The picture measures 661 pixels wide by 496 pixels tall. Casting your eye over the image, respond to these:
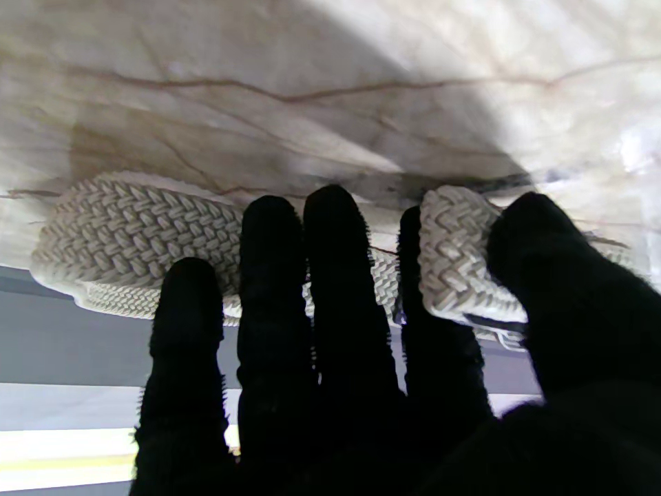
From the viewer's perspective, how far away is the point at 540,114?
0.077 metres

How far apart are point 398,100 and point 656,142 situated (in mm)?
61

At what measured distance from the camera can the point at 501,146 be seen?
3.49 inches

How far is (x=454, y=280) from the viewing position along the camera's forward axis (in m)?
0.088

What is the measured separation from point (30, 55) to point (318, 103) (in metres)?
0.056

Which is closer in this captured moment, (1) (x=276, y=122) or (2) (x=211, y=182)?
(1) (x=276, y=122)

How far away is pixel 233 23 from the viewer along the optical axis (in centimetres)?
6.4

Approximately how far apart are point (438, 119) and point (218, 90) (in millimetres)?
48

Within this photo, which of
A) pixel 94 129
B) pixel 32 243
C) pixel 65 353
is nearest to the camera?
pixel 94 129

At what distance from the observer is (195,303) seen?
107 mm

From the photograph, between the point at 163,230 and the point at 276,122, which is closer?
the point at 276,122

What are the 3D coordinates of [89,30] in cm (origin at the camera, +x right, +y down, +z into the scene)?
(-4.2, -3.8, 6.8)

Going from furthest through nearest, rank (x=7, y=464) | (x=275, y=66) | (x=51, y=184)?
(x=7, y=464) > (x=51, y=184) > (x=275, y=66)

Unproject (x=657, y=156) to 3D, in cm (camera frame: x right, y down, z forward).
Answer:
(7.9, -2.2, 8.5)

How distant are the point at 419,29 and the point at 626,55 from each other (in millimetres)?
36

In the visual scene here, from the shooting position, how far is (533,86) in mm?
69

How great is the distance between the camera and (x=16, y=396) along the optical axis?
0.287m

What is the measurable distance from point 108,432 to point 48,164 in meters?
0.269

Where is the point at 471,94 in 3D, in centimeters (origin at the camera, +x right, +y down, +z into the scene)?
(2.8, -3.1, 7.3)

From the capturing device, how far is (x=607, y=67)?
6.3 cm

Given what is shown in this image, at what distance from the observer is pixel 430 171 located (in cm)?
10.1

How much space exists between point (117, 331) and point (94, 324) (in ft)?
0.059

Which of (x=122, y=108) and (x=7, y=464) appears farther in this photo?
(x=7, y=464)
